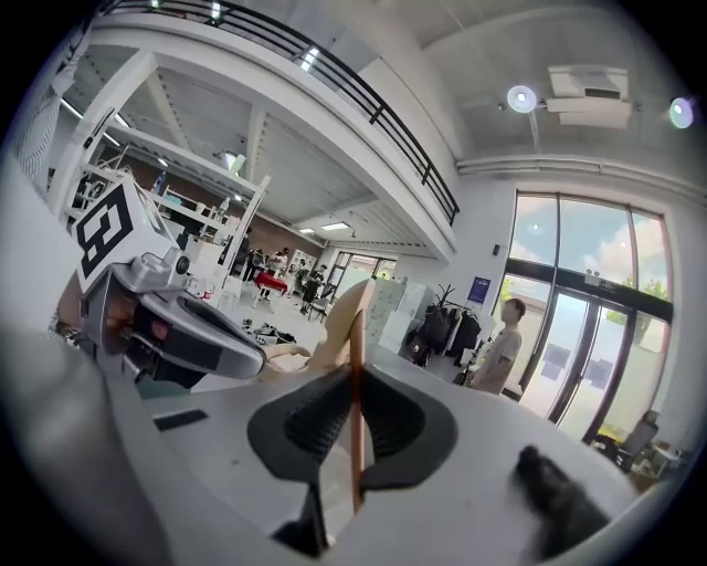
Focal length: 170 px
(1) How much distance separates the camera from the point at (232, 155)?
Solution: Roughly 194 cm from the viewpoint.
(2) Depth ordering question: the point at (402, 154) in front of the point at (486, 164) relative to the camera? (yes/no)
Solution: Yes
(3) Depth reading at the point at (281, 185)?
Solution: Around 339 cm.
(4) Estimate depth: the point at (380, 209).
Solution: Its depth is about 296 cm.
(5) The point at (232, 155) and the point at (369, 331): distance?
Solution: The distance is about 429 cm.
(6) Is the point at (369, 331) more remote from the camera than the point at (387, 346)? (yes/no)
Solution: Yes
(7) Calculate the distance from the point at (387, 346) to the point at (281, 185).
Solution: I'd say 425 cm.
